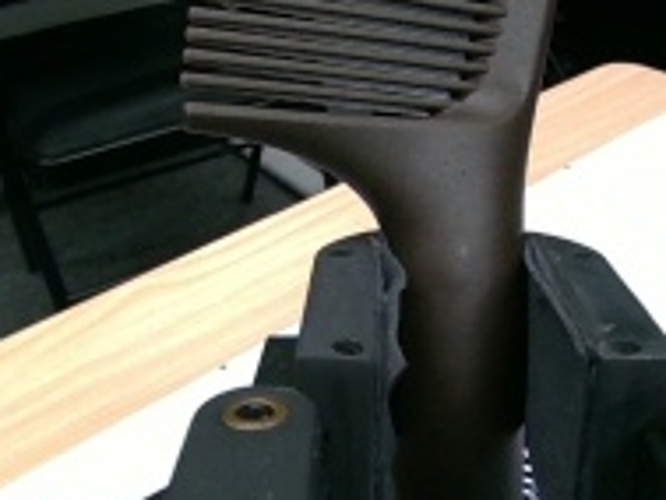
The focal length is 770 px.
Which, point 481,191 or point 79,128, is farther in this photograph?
point 79,128

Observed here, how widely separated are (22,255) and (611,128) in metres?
1.27

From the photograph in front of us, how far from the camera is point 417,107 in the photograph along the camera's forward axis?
0.10m

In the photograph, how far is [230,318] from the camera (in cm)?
33.8

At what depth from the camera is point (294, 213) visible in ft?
1.35

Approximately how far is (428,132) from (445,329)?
0.084 ft

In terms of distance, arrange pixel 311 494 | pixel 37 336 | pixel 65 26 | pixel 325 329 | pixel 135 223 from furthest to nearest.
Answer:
pixel 135 223 → pixel 65 26 → pixel 37 336 → pixel 325 329 → pixel 311 494

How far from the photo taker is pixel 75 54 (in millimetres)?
1138

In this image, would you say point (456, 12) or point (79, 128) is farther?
point (79, 128)

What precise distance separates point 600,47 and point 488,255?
4.869ft

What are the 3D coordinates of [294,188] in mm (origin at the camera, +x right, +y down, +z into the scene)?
(-75, -123, 1578)

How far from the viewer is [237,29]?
0.337 feet

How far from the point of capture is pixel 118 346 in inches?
12.94

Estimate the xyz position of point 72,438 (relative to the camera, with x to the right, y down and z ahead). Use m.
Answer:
(-0.095, 0.070, 0.286)

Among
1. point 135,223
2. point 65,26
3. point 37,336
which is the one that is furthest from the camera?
point 135,223

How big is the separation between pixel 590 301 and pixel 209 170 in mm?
1630

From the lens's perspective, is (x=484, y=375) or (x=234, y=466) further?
(x=484, y=375)

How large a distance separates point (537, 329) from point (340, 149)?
3.4 cm

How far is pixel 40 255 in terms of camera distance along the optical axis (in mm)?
1025

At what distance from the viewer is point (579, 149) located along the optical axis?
450mm

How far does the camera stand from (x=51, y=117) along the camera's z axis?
98.4 cm

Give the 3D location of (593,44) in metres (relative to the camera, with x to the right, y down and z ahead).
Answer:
(0.504, -0.397, 1.462)

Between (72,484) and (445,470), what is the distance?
7.17 inches
